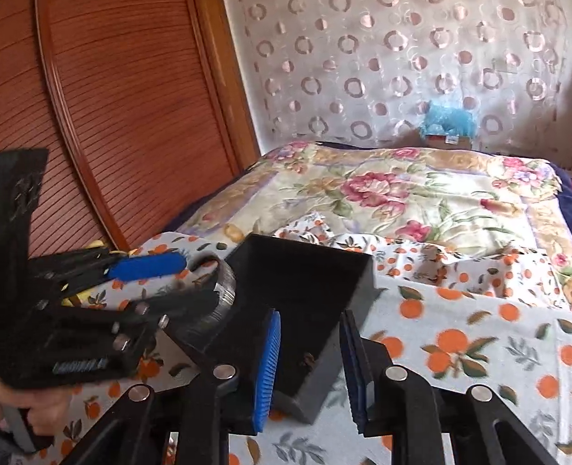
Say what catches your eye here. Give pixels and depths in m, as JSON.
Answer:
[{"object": "wardrobe door", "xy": [105, 100], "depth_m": 0.742}]

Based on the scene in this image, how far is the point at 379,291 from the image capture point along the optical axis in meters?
0.25

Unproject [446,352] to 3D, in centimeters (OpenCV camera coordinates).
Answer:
(12.5, 9.3, 18.2)

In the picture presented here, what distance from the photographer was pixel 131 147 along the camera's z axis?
2.886 feet

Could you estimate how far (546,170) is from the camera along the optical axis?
793 mm

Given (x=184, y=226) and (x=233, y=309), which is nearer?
(x=233, y=309)

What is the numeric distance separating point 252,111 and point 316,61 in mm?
700

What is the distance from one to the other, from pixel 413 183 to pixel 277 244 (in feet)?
2.93

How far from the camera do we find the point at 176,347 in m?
0.25

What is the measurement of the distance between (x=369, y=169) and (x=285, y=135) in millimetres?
1258

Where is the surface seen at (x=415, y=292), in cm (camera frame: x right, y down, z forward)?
(11.9, 5.5, 23.8)

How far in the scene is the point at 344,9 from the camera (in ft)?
4.68

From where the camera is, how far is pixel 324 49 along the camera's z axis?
167.2cm

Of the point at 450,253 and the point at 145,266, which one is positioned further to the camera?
the point at 450,253

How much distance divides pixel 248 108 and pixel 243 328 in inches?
88.75

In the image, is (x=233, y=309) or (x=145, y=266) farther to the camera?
(x=233, y=309)

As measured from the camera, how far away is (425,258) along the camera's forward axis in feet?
2.05

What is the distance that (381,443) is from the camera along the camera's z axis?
14.2cm
